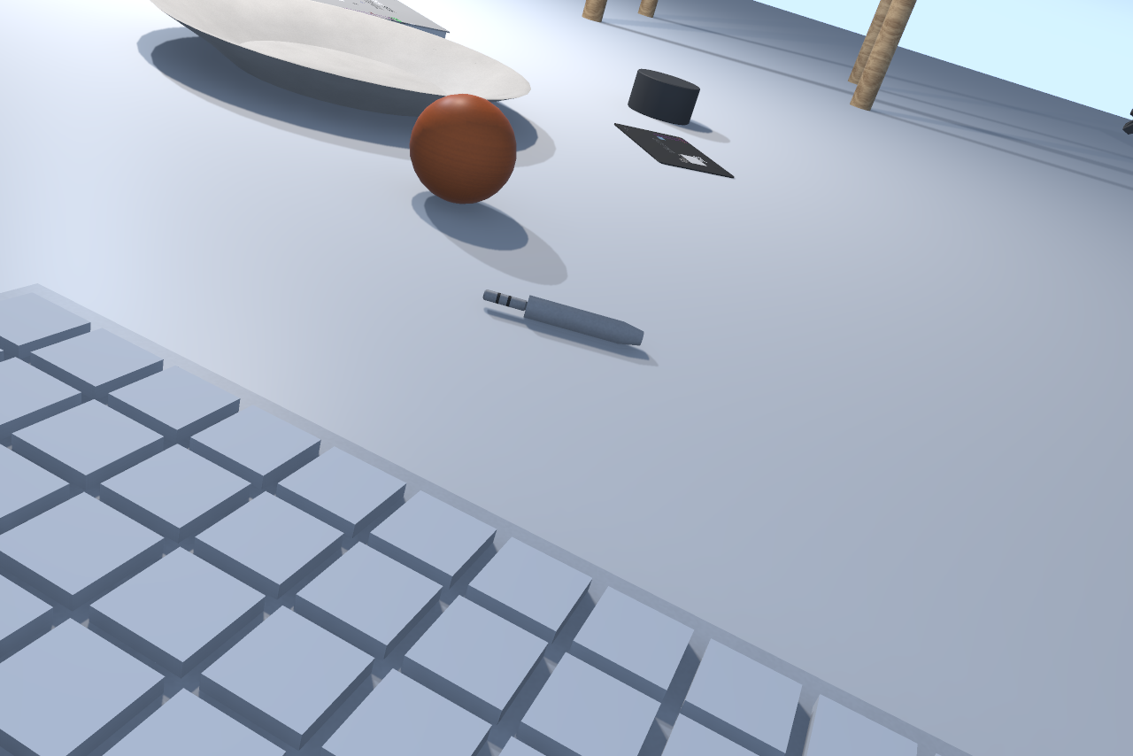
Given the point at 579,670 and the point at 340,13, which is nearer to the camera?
the point at 579,670

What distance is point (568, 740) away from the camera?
4.79 inches

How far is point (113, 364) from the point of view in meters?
0.17

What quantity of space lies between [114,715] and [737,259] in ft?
1.11

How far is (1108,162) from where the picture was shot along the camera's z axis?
1.51 metres

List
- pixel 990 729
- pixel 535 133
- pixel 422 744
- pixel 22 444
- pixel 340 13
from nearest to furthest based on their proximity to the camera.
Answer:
pixel 422 744 < pixel 22 444 < pixel 990 729 < pixel 535 133 < pixel 340 13

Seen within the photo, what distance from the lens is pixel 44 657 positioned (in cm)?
11.1

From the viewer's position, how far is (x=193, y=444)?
6.19 inches

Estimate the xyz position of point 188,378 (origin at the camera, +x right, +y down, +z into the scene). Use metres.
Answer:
(-0.073, 0.000, 0.173)

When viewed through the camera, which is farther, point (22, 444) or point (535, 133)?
point (535, 133)

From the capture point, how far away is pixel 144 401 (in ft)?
0.53

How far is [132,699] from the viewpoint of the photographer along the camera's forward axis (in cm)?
10.9

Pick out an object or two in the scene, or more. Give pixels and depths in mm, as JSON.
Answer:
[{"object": "cylinder", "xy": [663, 96], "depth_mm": 662}, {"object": "card", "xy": [673, 150], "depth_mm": 579}]

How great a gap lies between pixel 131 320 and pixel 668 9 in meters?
1.87

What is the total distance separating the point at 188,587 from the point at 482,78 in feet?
1.53

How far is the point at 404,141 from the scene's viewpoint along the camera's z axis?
0.43 metres

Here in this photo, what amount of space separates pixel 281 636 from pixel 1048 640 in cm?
17.3

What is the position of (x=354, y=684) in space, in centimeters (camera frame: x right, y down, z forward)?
(-2.9, 4.2, 12.2)
